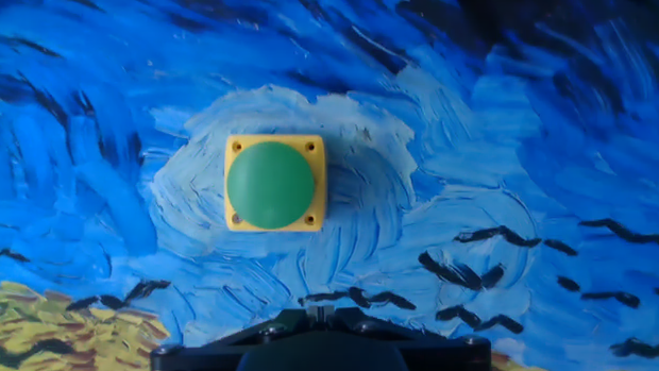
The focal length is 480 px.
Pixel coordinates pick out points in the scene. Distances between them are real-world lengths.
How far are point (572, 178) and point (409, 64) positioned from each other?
0.529 ft

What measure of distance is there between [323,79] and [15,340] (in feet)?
1.128

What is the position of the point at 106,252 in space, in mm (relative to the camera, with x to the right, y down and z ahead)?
(-188, 56, 407)

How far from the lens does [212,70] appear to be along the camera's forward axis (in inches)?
15.71

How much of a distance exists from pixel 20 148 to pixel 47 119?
0.034 m

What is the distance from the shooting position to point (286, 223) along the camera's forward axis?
0.319 meters

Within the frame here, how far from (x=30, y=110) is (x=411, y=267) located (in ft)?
1.135

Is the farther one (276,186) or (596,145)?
(596,145)

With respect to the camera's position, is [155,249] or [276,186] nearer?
[276,186]

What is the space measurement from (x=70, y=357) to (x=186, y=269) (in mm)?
125

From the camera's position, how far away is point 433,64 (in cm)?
39.2

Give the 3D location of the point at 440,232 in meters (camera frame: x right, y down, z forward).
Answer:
(0.092, 0.039, 0.397)

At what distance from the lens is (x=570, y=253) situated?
395mm

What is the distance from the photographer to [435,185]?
0.396 m

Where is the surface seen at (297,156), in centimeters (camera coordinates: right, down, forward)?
(-2.1, -1.9, 31.8)

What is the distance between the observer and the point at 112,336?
409 millimetres

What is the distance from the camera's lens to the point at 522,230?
39.5cm

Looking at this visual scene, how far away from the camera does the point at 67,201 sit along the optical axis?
16.01 inches

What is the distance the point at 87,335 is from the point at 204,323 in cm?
10.0

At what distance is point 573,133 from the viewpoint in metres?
0.391
